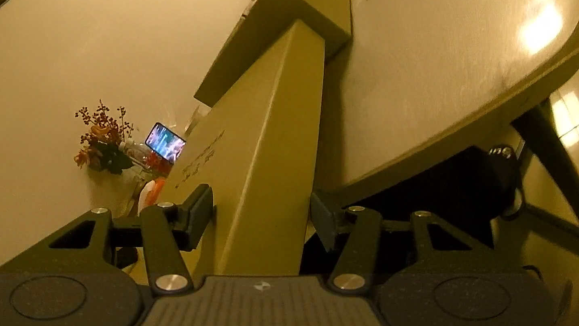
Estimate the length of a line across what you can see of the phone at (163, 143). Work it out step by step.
Actual span ≈ 7.9 cm
Endpoints: (157, 154), (172, 131)
Span in the image = √((172 − 157)² + (154 − 131)²) = 27 px
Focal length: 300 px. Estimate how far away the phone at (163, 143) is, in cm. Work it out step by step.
Distance = focal length × actual span / span in the image = 300 × 7.9 / 27 = 87.8 cm
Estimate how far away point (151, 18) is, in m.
1.467
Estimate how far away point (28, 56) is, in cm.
100.1
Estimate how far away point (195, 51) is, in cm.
153.0
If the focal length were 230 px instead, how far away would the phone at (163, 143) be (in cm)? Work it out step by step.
Distance = focal length × actual span / span in the image = 230 × 7.9 / 27 = 67.3 cm
